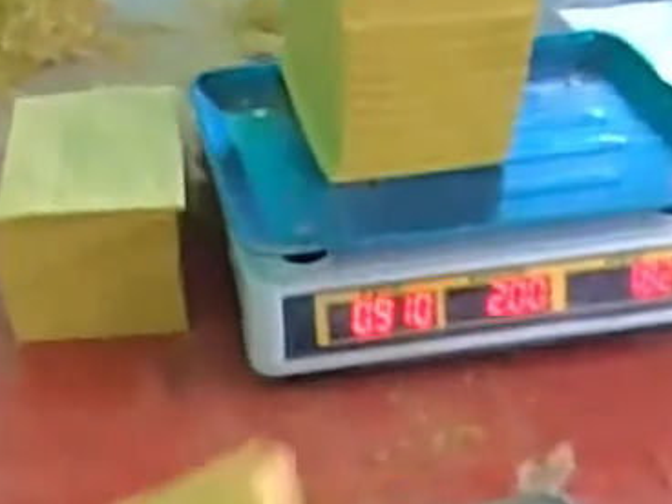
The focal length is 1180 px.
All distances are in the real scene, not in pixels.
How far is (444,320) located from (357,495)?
127mm

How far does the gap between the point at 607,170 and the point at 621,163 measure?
1.3 centimetres

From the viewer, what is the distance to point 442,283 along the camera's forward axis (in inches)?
28.41

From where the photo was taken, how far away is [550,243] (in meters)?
0.735

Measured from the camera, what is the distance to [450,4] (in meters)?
0.707

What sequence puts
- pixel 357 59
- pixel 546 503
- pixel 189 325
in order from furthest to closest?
pixel 189 325 > pixel 357 59 > pixel 546 503

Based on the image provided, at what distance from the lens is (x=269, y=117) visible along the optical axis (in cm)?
82.5

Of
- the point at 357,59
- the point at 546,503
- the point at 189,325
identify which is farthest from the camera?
the point at 189,325

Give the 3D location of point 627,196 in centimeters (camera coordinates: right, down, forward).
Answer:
(18.1, -3.5, 75.5)

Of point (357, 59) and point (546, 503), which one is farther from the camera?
point (357, 59)

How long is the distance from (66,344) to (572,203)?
342 millimetres

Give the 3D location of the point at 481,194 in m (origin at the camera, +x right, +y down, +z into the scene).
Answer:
(0.091, -0.036, 0.752)

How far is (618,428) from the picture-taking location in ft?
2.339

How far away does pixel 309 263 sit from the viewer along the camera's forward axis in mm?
706

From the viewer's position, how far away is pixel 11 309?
2.437 ft

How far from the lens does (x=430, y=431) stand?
0.705 metres

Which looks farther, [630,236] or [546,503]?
[630,236]

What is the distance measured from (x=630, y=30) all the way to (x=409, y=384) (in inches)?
14.98

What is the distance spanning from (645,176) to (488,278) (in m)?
0.126

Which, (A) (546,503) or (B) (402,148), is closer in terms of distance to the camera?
(A) (546,503)

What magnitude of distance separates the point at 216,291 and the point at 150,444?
11.8 cm

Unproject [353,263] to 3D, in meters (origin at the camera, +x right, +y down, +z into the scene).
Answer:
(0.010, 0.007, 0.708)

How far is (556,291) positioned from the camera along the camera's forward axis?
739mm
